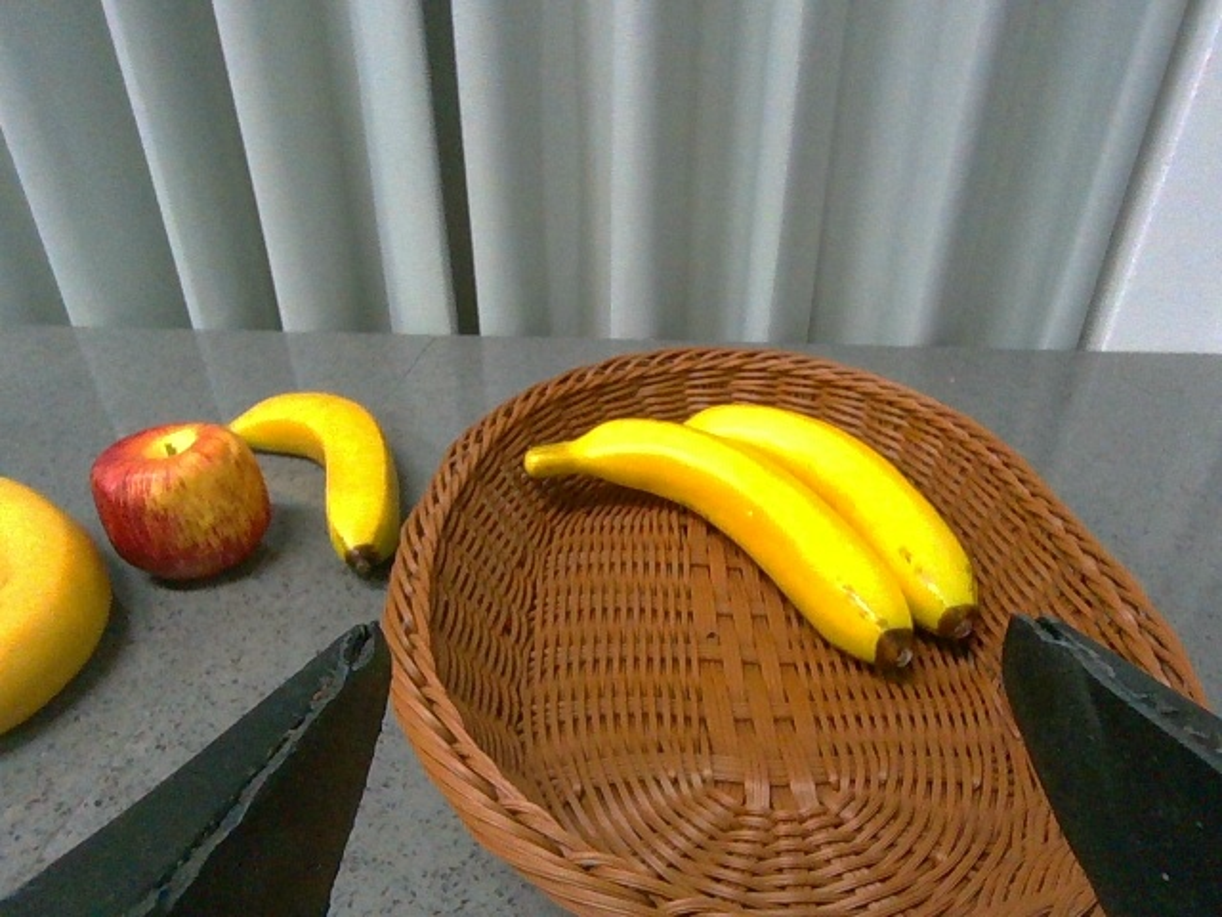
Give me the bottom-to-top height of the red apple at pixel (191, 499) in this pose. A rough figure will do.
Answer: 7 cm
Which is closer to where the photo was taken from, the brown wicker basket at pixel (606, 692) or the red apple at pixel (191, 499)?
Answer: the brown wicker basket
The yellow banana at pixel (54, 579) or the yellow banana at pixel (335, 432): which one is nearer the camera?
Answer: the yellow banana at pixel (54, 579)
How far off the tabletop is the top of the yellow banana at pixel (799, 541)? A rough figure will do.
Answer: 6 cm
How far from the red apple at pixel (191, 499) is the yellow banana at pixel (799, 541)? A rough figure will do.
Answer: 26 cm
